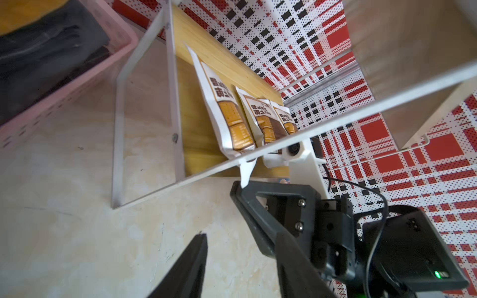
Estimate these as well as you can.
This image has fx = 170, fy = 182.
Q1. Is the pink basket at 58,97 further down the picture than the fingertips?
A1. no

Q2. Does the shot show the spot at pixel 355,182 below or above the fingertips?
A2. above

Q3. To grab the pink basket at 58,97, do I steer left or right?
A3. left

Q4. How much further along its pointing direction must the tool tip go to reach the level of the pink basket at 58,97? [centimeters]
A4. 9.5

